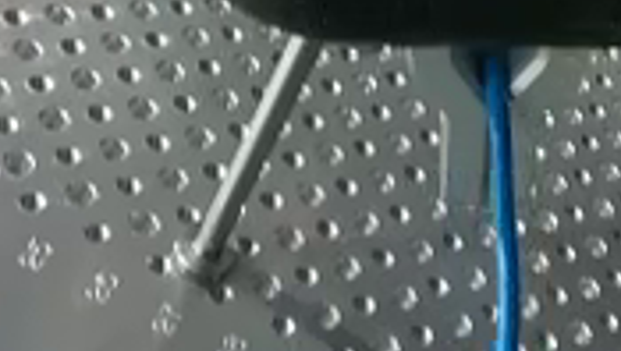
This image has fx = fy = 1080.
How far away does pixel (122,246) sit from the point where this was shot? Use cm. 31.9 cm
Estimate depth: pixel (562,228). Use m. 0.381 m
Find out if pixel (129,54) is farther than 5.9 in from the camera yes
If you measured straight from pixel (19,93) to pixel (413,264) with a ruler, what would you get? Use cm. 13.4 cm
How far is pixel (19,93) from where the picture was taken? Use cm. 34.0 cm
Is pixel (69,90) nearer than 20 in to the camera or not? yes
